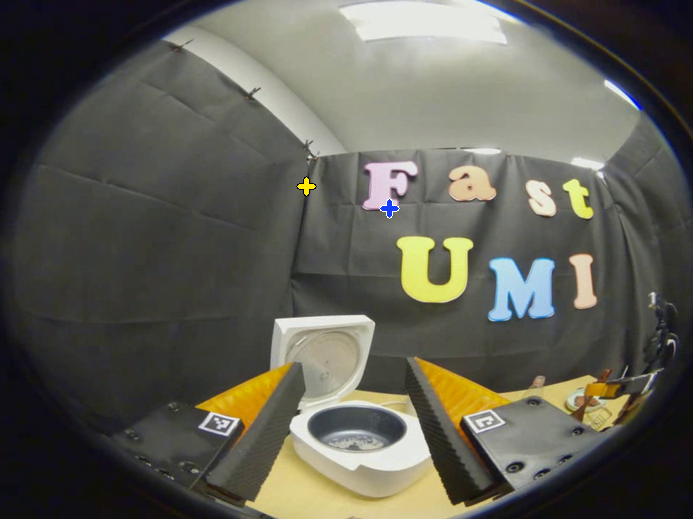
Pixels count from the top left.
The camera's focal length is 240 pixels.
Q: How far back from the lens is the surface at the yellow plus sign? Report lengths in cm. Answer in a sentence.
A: The distance between the camera and the surface at the yellow plus sign comes out to 136.1 centimeters.
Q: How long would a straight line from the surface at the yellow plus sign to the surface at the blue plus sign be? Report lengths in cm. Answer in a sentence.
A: The distance from the surface at the yellow plus sign to the surface at the blue plus sign is 56.4 centimeters.
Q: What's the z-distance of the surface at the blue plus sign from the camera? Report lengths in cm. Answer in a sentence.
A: The distance between the lens and the surface at the blue plus sign is 114.7 centimeters.
